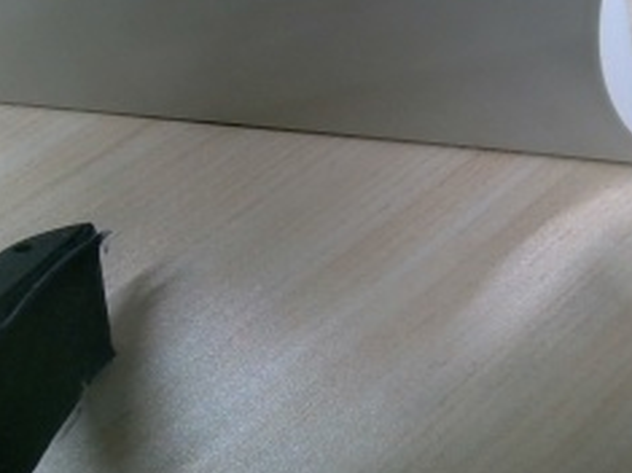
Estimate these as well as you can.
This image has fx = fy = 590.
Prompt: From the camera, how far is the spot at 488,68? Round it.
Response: It's about 0.09 m away.

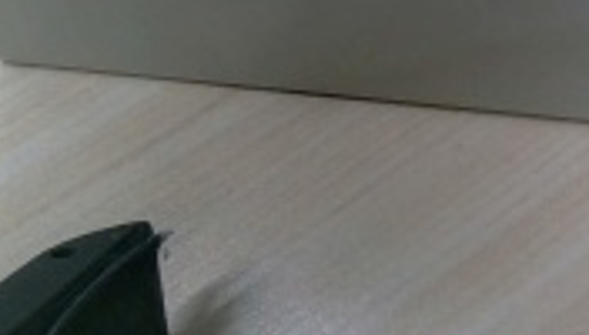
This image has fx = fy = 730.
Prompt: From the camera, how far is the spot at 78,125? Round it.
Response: It's about 0.13 m away.

